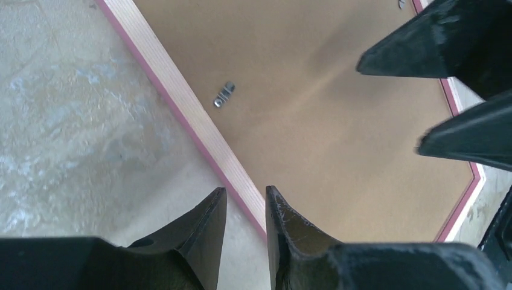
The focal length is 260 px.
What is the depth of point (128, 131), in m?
0.175
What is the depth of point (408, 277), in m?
0.030
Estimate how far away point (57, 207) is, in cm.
15.6
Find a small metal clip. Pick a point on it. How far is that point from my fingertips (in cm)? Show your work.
Where the fingertips would meet: pixel (246, 191), depth ~ 14.8 cm
Small metal clip: pixel (224, 93), depth ~ 19.9 cm
Ahead = object depth - fingertip depth = 19.9 - 14.8 = 5.1 cm
Right of the fingertips ~ -1.9 cm
Down from the fingertips ~ -6.6 cm
Straight-line distance = sqrt(ahead**2 + right**2 + down**2) = sqrt(5.1**2 + (-1.9)**2 + (-6.6)**2) = 8.6 cm
